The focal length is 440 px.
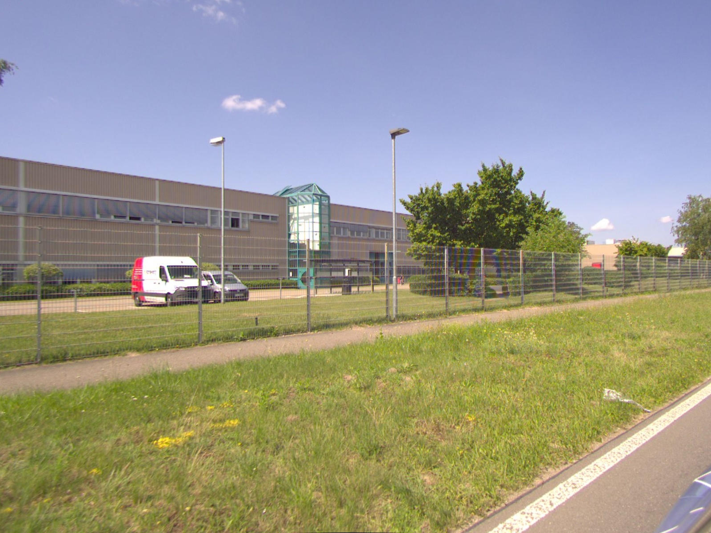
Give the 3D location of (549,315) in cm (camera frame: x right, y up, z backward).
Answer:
(518, -125, -1184)

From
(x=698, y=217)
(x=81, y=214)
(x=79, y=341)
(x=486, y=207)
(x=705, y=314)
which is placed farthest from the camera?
(x=698, y=217)

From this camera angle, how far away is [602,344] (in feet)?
26.8

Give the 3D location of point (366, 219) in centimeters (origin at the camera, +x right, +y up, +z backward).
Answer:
(159, 628, -6078)

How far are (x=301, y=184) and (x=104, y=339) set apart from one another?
46.2m

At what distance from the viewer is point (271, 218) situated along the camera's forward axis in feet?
162

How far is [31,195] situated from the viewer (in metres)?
33.5

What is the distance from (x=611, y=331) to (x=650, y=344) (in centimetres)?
197

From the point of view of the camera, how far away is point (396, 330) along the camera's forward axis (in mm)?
10157

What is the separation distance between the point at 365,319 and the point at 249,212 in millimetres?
38642

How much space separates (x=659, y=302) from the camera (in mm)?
15959

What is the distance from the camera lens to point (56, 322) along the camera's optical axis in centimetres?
851

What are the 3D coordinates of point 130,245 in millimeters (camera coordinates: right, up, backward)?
(-19748, 1766, -38662)

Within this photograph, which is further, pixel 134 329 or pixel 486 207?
pixel 486 207

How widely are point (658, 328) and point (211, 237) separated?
40143 mm

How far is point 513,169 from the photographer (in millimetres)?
26713

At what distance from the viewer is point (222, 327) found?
9579 millimetres

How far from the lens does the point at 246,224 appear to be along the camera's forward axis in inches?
1873

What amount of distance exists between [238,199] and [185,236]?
707 cm

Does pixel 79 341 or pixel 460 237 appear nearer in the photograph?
pixel 79 341

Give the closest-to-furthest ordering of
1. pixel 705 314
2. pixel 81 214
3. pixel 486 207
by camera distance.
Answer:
pixel 705 314, pixel 486 207, pixel 81 214

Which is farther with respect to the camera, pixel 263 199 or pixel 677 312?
pixel 263 199

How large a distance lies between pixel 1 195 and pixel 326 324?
3397cm
